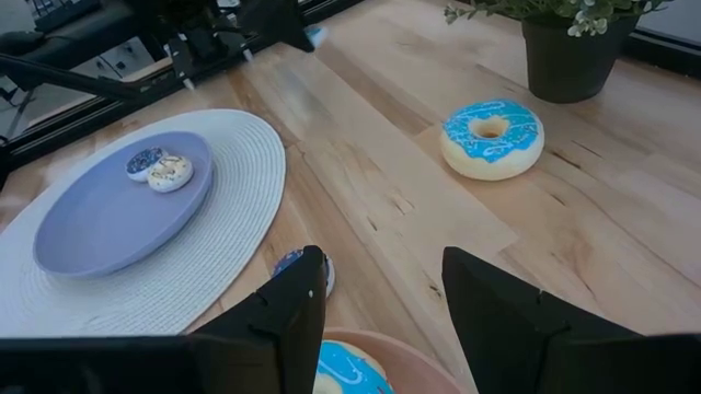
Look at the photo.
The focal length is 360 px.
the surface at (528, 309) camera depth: 67 mm
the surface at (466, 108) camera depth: 316 mm
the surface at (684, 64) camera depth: 310 mm
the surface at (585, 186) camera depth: 265 mm
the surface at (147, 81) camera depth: 577 mm
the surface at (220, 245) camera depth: 320 mm
